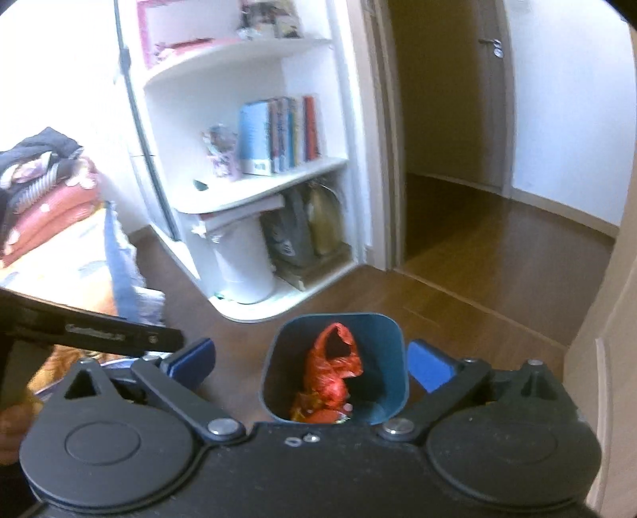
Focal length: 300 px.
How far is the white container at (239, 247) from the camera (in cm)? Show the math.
Actual size ≈ 37.1 cm
Opposite edges: (232, 223), (253, 303)
Apparent size = √((253 - 232)² + (303 - 223)²) = 83 px
Depth = focal length · actual size / apparent size = 300 · 37.1 / 83 = 134.1 cm
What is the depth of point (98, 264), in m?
0.767
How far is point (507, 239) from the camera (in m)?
1.309
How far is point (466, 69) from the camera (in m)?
1.519
